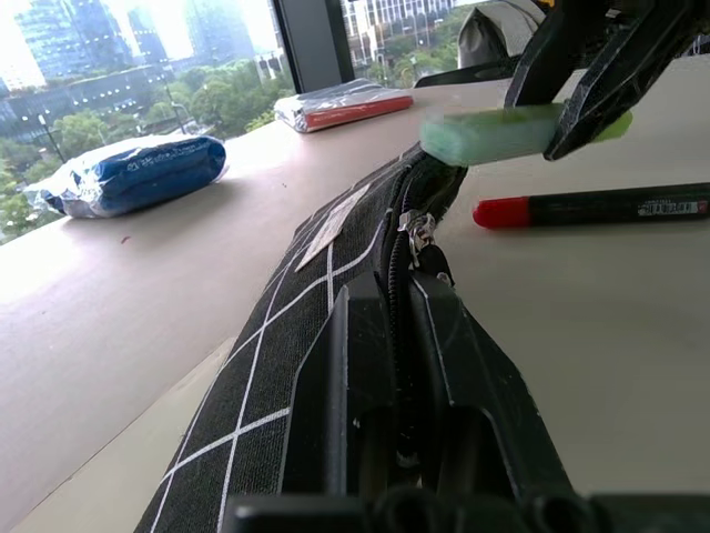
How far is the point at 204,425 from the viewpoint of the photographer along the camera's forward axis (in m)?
0.129

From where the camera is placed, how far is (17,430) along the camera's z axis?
0.201m

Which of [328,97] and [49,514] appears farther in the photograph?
[328,97]

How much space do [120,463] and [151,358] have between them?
0.066 metres

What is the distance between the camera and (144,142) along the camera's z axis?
1.532ft

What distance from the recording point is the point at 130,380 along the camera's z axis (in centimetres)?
21.5

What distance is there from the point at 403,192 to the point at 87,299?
0.271 metres

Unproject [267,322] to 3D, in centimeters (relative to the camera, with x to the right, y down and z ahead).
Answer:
(-3.0, 1.9, 15.1)

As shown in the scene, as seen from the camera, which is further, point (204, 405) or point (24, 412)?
point (24, 412)

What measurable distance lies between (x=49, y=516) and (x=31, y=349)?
142mm

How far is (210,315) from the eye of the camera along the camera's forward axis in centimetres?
25.0

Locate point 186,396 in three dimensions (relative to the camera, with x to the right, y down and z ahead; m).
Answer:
(-0.076, 0.058, 0.197)

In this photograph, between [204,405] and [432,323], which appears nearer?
[432,323]

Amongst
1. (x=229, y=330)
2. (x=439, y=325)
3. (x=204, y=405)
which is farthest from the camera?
(x=229, y=330)

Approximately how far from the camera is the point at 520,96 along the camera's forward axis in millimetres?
200

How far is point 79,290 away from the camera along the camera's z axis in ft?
1.054

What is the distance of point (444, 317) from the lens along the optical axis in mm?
75

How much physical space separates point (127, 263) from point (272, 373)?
0.273 metres

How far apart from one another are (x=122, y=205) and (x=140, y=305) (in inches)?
7.95

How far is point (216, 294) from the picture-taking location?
27.0cm

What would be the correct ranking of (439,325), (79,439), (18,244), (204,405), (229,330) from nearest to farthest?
1. (439,325)
2. (204,405)
3. (79,439)
4. (229,330)
5. (18,244)

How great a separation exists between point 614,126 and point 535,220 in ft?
0.241

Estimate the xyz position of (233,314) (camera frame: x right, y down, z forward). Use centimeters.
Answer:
(-6.8, 2.6, 24.6)
